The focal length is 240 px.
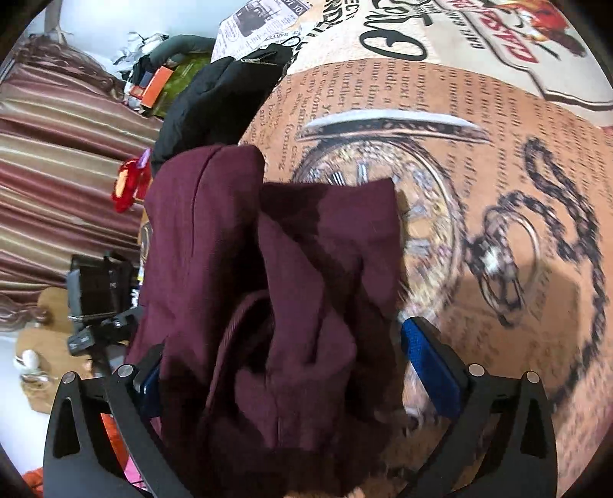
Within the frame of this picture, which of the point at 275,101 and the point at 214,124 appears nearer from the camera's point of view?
the point at 275,101

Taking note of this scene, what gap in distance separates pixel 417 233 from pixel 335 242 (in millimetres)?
44

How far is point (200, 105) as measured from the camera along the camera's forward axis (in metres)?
0.19

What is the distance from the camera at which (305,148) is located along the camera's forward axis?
15.6 cm

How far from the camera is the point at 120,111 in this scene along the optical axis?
113.0 cm

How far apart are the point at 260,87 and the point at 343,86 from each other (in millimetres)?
109

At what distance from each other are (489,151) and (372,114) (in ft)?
0.25

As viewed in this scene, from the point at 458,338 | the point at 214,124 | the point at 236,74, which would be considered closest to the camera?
the point at 458,338

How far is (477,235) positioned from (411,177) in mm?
48

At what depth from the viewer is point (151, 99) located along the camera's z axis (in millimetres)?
1003

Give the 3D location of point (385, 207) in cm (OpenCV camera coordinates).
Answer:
(4.2, -2.3, 10.8)

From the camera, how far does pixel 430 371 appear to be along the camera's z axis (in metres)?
0.07

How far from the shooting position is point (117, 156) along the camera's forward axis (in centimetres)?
126.1

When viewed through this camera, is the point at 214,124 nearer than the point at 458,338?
No

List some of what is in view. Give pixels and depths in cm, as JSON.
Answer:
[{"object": "printed bedspread", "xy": [498, 214], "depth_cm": 8.9}, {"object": "black garment", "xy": [215, 100], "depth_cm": 18.8}]

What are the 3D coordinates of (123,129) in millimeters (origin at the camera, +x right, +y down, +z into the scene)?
(-1295, -922, 1200)

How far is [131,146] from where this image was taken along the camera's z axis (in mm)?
1304

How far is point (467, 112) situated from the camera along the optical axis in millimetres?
95
